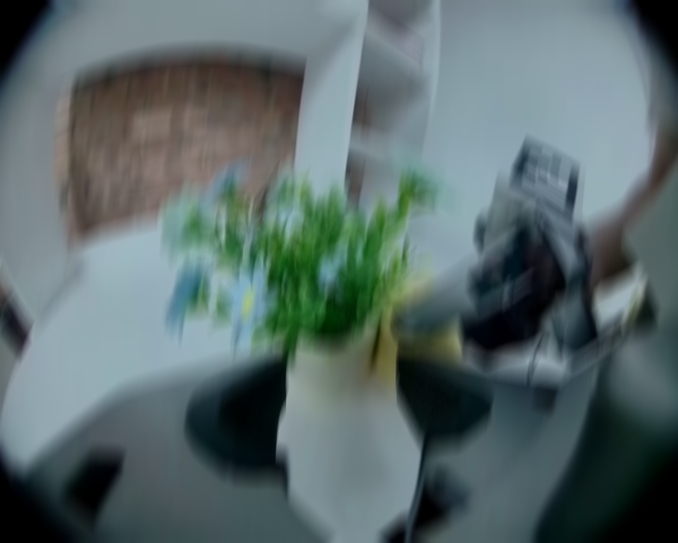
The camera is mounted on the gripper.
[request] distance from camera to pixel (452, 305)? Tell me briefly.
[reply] It's 3.9in away.
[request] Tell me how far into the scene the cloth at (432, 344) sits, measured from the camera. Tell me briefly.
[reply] It's about 4.5in away.
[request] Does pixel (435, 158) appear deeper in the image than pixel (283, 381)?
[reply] Yes.
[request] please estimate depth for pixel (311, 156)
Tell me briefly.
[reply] Pixel (311, 156) sits about 14.4in away.
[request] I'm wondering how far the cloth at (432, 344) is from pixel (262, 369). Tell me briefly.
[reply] ~4.6in
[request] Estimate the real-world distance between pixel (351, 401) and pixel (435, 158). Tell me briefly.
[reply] It's about 22.1in.
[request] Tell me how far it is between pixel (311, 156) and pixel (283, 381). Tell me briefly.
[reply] Looks like 17.5in.
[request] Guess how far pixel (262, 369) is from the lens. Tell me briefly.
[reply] I'd estimate 2.5in.
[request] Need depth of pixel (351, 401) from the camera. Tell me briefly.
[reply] 5.4in, roughly.
